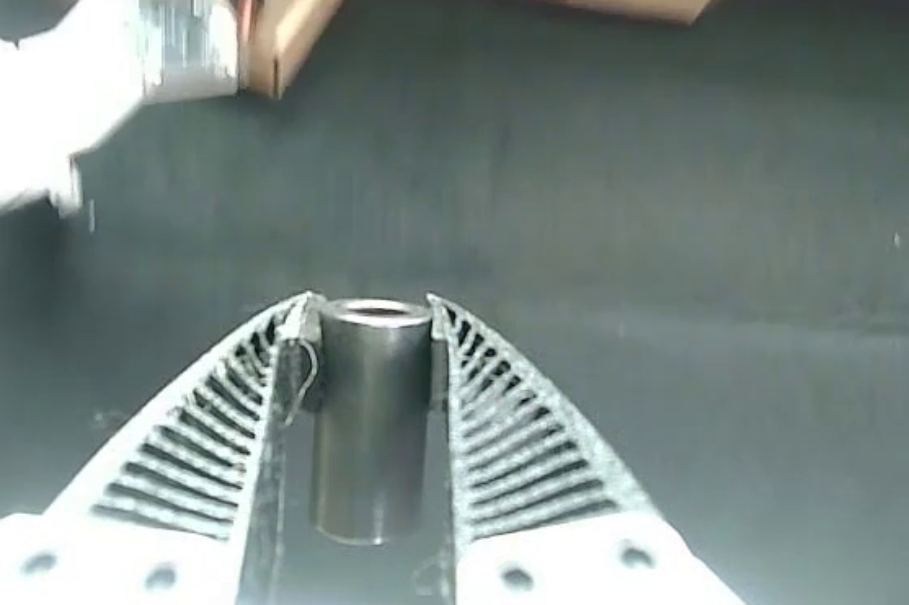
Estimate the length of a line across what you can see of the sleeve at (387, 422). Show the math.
Real size ~ 1.9 cm
Edge pixels: (316, 419), (427, 424)
Apparent size = sqrt((427 - 316)**2 + (424 - 419)**2) = 111 px
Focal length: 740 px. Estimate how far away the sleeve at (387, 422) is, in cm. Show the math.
Depth = focal length * real size / apparent size = 740 * 1.9 / 111 = 12.7 cm
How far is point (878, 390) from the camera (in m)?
0.37
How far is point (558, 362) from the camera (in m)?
0.35
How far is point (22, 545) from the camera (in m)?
0.08
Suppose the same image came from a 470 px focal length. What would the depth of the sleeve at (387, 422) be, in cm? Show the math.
Depth = focal length * real size / apparent size = 470 * 1.9 / 111 = 8.0 cm
